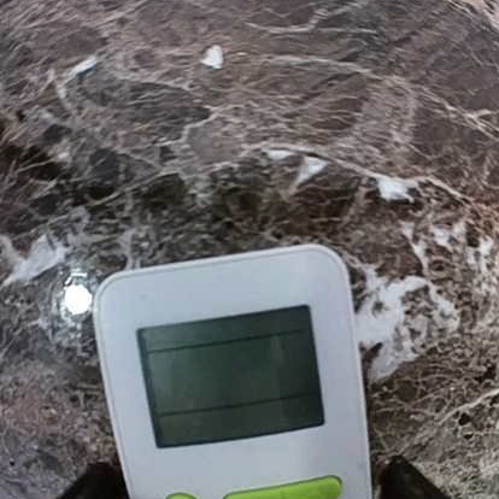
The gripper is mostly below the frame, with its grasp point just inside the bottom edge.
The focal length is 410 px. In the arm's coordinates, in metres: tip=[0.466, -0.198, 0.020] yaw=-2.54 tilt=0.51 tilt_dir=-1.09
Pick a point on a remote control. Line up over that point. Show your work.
Remote control: pixel (240, 395)
Going straight down, the gripper lands at: (250, 483)
Error right in the image ~ -0.003 m
Error up in the image ~ 0.026 m
Image right, in the arm's axes = (cos(yaw), sin(yaw)) = (cos(-2.54), sin(-2.54)) = (-0.824, -0.566)
Image up, in the arm's axes = (-sin(yaw), cos(yaw)) = (0.566, -0.824)
Move = error right * image right + error up * image up = -0.003 * (-0.824, -0.566) + 0.026 * (0.566, -0.824) = (0.017, -0.020) m
New position = tip + move = (0.466, -0.198) + (0.017, -0.020) = (0.483, -0.218) m
Distance to move = sqrt(0.017**2 + (-0.020)**2) = 0.026 m
Already lined up (within 0.02 m)? 0.026 >= 0.02, so no
